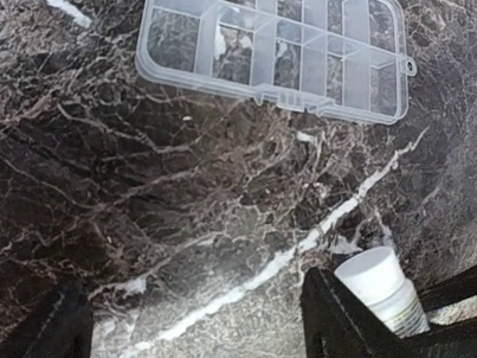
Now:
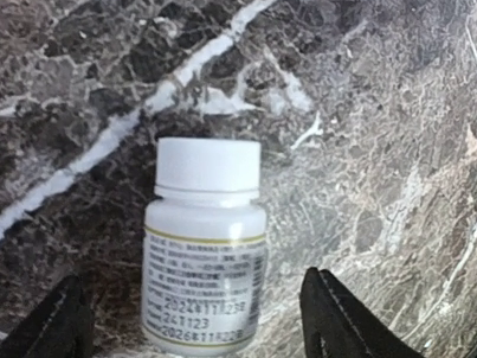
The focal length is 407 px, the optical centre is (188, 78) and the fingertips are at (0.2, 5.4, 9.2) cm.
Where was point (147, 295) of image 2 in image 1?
out of view
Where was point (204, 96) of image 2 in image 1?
[334, 241]
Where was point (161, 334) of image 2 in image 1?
out of view
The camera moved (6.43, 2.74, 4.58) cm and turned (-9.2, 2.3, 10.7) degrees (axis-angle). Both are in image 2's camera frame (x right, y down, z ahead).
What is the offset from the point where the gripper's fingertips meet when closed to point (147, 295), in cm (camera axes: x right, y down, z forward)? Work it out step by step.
In image 1: out of view, so can't triangulate
Depth by eye: about 9.7 cm
Right of the camera: about -1.1 cm
Down from the camera: about 5.7 cm
From the fingertips = (right, down, depth) - fingertips = (-1.1, 5.7, 9.7) - (0.2, 5.4, 9.2) = (-1.3, 0.3, 0.5) cm
Is that point where the fingertips would close? yes
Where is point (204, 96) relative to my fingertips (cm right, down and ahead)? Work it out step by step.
In image 1: (334, 241)
Lens distortion: too large to triangulate
Depth by eye: about 13.2 cm
Right of the camera = (x - centre x) * depth / focal length = (204 - 188) * 13.2 / 407 = 0.5 cm
Down from the camera = (y - centre y) * depth / focal length = (96 - 78) * 13.2 / 407 = 0.6 cm
From the fingertips = (right, down, depth) - fingertips = (0.5, 0.6, 13.2) - (0.2, 5.4, 9.2) = (0.3, -4.8, 4.0) cm
Is that point where the fingertips would close? no
